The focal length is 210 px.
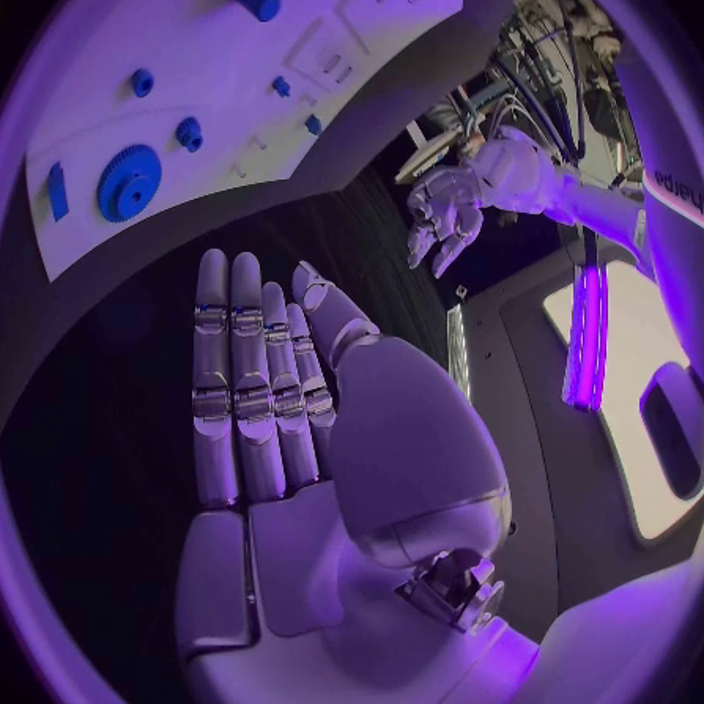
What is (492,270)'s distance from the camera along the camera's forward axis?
8.234 ft

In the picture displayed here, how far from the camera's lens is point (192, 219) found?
0.762ft

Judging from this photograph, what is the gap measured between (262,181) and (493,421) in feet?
5.880

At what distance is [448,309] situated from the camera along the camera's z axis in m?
2.862

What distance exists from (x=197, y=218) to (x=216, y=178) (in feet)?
0.224

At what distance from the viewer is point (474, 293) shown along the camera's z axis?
271.2 centimetres

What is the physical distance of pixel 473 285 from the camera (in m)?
2.672

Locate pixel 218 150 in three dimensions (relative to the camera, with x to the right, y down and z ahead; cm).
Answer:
(-14.9, -17.9, 16.7)

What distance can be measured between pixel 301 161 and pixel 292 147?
0.081 m

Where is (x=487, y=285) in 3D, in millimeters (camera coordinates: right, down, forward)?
(1938, -766, 2619)

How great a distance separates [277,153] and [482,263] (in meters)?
3.058

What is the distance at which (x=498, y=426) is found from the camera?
52.78 inches

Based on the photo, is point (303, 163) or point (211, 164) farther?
point (303, 163)

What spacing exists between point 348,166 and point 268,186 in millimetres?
328

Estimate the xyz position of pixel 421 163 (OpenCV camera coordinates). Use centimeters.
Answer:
(52.7, -116.9, 133.8)

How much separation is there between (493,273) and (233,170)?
3229mm

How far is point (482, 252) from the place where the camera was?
2.460m

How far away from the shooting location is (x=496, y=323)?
6.782 feet

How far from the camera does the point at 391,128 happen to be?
18.50 inches
